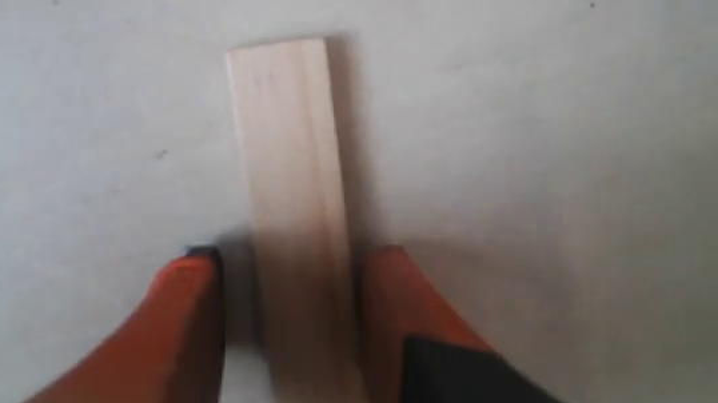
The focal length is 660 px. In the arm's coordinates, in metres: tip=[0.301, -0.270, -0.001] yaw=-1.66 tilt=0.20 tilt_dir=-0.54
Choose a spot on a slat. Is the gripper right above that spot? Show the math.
Slat: pixel (280, 79)
Spot straight below the gripper: (298, 295)
Gap right in the image ≈ -0.002 m
Gap up in the image ≈ 0.039 m
Image right, in the arm's axes = (cos(yaw), sin(yaw)) = (cos(-1.66), sin(-1.66)) = (-0.089, -0.996)
Image up, in the arm's axes = (-sin(yaw), cos(yaw)) = (0.996, -0.089)
Move = gap right × image right + gap up × image up = -0.002 × (-0.089, -0.996) + 0.039 × (0.996, -0.089) = (0.039, -0.001) m
Target = tip + move = (0.301, -0.270) + (0.039, -0.001) = (0.340, -0.271) m
Length of the move = √(0.039² + (-0.001)²) = 0.039 m
Lined up (within 0.02 m)? 0.039 ≥ 0.02, so no
